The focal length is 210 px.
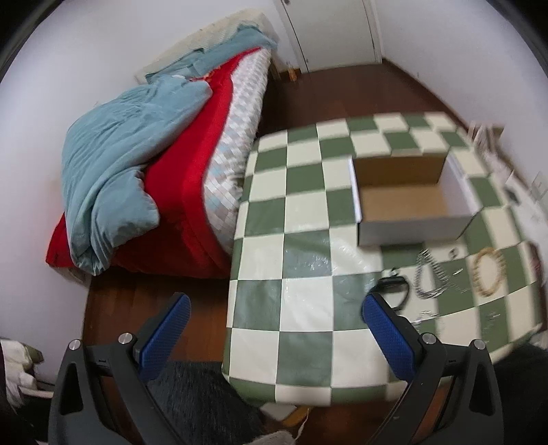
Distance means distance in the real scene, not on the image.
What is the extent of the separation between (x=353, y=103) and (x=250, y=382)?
5.289 ft

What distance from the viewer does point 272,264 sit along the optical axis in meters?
0.334

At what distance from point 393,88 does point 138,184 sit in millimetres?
1851

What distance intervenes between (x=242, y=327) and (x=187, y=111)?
2.383ft

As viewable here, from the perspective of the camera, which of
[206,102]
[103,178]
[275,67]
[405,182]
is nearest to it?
[405,182]

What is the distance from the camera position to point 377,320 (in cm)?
9.0

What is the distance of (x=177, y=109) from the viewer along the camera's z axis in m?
0.617

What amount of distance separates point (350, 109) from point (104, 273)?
219.4cm

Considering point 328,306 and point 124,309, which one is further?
point 124,309

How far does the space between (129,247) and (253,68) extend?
113.5cm

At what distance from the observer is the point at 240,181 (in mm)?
509

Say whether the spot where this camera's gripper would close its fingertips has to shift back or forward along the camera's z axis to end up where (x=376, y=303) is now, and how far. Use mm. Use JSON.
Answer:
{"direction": "back", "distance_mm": 36}

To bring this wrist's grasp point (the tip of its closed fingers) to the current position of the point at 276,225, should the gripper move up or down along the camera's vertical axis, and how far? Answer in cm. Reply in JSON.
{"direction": "up", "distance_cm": 4.6}

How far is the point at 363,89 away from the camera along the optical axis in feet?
4.282

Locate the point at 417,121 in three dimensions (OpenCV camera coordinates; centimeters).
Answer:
(35.8, -28.1, 38.7)

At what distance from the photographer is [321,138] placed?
1.474 feet

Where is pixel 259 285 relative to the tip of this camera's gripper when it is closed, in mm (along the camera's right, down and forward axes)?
(-26, 49, 193)

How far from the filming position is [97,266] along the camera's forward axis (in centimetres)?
49.0

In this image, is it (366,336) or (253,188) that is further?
(253,188)

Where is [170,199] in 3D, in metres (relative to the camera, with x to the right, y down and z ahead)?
(-0.250, -0.077, 0.449)

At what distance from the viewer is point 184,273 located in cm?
66.0

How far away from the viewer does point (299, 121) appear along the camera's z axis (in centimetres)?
129.2

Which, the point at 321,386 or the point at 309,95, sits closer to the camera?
the point at 321,386

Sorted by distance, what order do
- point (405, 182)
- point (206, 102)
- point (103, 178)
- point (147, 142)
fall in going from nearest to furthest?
point (405, 182) < point (103, 178) < point (147, 142) < point (206, 102)

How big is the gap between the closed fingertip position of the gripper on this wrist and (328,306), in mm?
175

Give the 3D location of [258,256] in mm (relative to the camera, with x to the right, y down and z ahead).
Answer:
(-29, 41, 350)

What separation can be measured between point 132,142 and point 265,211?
1.692 feet
